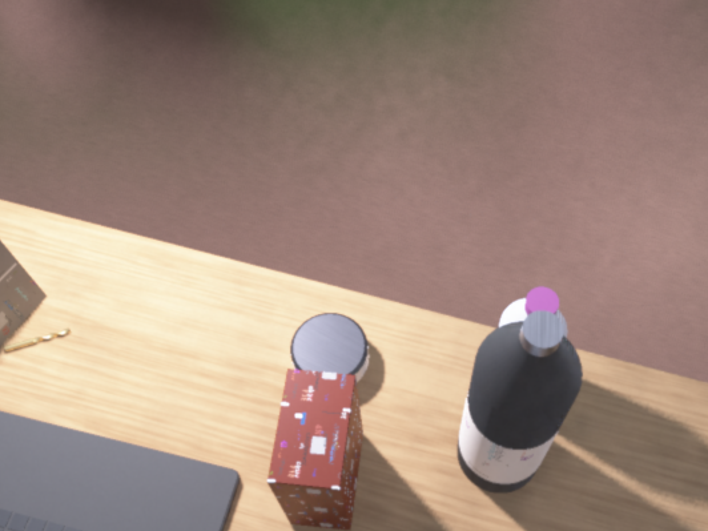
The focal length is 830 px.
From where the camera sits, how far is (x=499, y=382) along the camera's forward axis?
0.637 meters

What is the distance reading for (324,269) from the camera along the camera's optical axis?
1.706 meters

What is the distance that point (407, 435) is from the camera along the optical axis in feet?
2.887

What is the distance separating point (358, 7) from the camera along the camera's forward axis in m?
2.061

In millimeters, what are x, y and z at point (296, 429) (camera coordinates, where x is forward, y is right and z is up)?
(716, -50, -142)

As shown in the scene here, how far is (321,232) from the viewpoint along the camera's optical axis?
1750 mm

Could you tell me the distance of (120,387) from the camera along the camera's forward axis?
92.4 cm

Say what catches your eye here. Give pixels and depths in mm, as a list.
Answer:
- bottle [517, 401]: 634 mm
- box [317, 449]: 706 mm
- can [330, 345]: 898 mm

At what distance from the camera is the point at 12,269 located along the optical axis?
912 mm

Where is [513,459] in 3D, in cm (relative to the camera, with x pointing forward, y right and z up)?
(73.6, 14.4, -17.5)

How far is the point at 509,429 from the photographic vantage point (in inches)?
26.30
